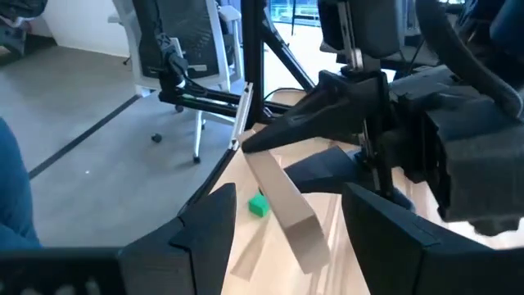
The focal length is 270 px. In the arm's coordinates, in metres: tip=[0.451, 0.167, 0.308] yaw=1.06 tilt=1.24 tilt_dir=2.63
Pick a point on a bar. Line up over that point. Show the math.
Bar: pixel (299, 225)
Spot straight below the gripper: (289, 220)
Gap right in the image: about 0.004 m
Gap up in the image: about -0.003 m
Image right, in the arm's axes = (cos(yaw), sin(yaw)) = (cos(1.06), sin(1.06)) = (0.489, 0.872)
Image up, in the arm's axes = (-sin(yaw), cos(yaw)) = (-0.872, 0.489)
Move = gap right * image right + gap up * image up = 0.004 * (0.489, 0.872) + (-0.003) * (-0.872, 0.489) = (0.005, 0.002) m
Goal = tip + move = (0.451, 0.167) + (0.005, 0.002) = (0.456, 0.169) m
Distance to move = sqrt(0.005^2 + 0.002^2) = 0.005 m
Already lined up (within 0.02 m)? 0.005 < 0.02, so yes
